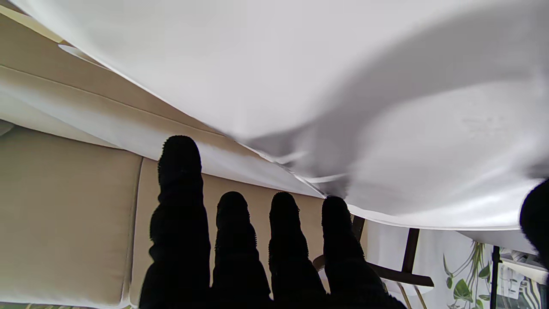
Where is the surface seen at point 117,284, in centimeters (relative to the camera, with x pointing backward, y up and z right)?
(-32.4, -18.5, -22.8)

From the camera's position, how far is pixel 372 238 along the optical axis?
64.4cm

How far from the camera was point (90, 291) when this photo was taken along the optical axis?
1.028 ft

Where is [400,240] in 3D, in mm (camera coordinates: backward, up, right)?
(-711, -269, 366)

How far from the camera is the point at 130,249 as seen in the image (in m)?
0.332

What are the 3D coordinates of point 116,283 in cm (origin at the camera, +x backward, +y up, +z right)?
(-32.4, -18.4, -22.9)

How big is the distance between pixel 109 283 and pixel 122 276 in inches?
0.68

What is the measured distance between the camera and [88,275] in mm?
311

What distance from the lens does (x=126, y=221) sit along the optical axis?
33.7 centimetres

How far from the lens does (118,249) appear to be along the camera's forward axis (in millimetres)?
326

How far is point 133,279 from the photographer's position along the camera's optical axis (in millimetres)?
329

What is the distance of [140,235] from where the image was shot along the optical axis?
340 mm

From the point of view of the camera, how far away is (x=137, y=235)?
33.9 centimetres

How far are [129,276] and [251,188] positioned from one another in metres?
0.243
